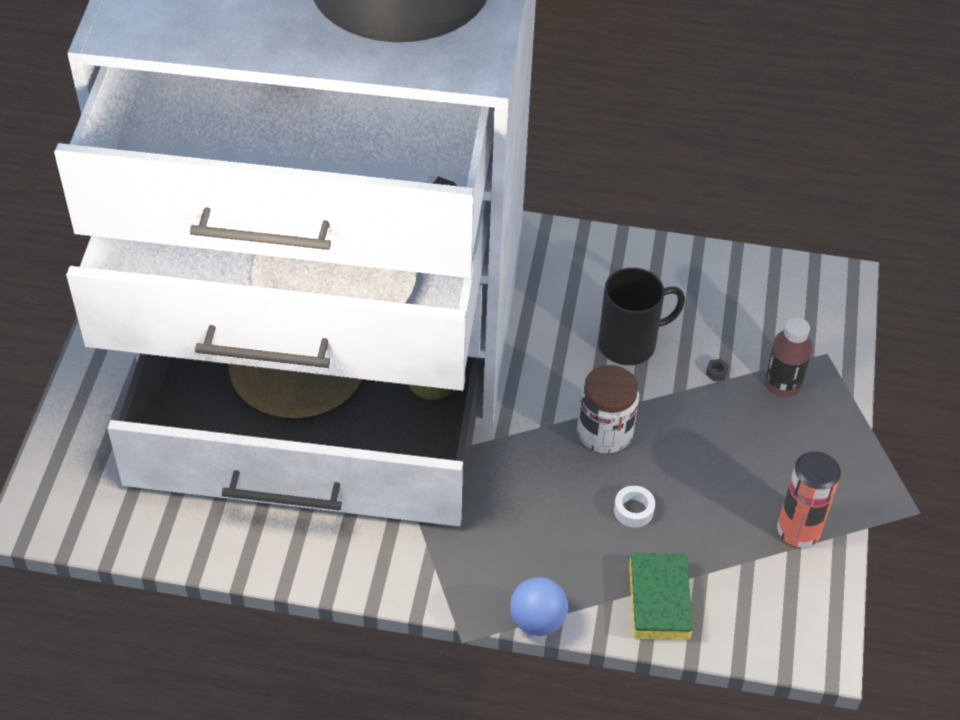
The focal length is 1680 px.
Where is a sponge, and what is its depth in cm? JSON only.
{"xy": [660, 596], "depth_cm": 195.2}
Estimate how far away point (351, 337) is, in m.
1.755
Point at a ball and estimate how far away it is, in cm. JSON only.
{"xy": [539, 606], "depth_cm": 189.8}
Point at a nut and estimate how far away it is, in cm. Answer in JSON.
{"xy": [715, 374], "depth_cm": 217.2}
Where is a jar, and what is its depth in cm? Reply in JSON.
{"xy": [608, 409], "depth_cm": 203.4}
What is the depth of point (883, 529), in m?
3.151
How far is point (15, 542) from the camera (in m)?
2.008
